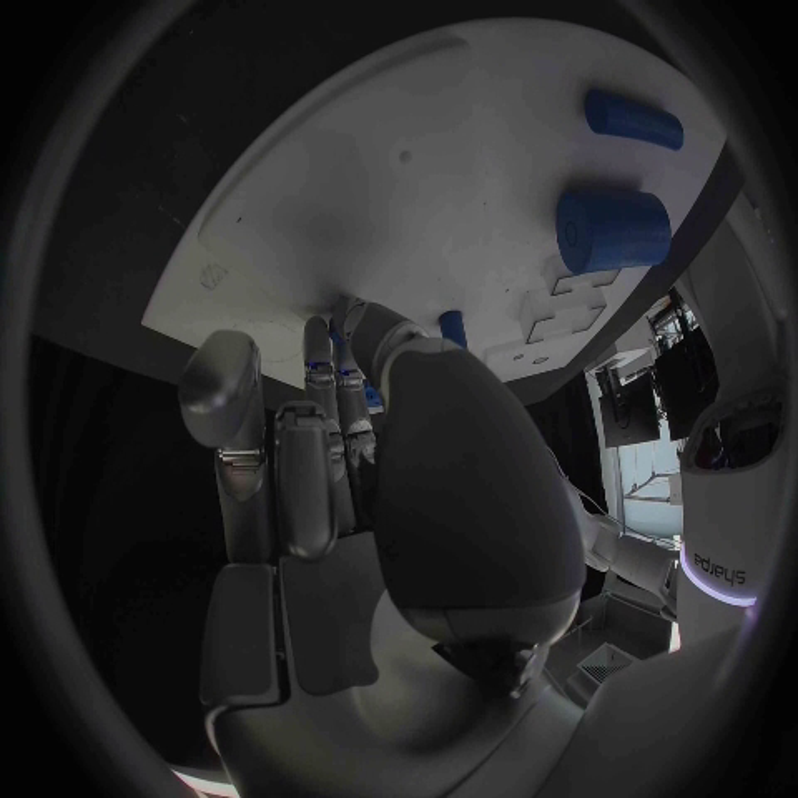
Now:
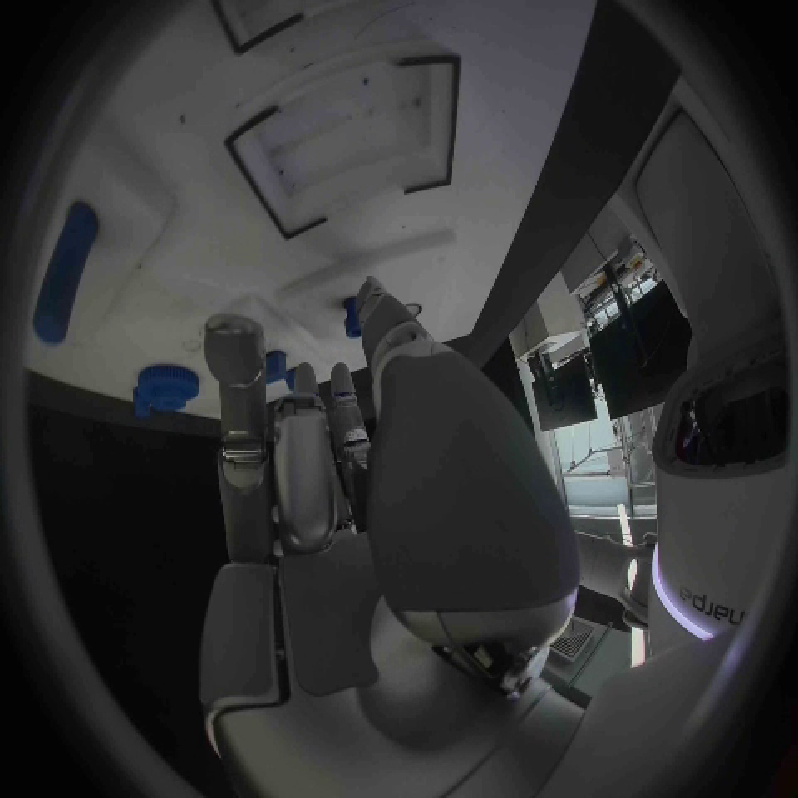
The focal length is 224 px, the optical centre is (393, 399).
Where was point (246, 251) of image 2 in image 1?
[489, 335]
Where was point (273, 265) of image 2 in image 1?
[495, 340]
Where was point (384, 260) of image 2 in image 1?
[543, 342]
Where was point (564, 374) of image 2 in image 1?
[631, 391]
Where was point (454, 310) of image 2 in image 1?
[560, 356]
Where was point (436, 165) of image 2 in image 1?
[584, 325]
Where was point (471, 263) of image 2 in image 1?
[578, 337]
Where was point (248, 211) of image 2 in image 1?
[503, 322]
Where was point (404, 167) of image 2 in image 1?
[574, 326]
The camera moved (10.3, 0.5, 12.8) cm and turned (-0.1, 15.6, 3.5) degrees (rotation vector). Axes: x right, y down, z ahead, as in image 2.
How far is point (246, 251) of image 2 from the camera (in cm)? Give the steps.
In image 1: (489, 335)
Lens distortion: too large to triangulate
Depth by eye ≈ 8.6 cm
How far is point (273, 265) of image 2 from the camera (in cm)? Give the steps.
In image 1: (495, 340)
Lens distortion: too large to triangulate
Depth by eye ≈ 10.0 cm
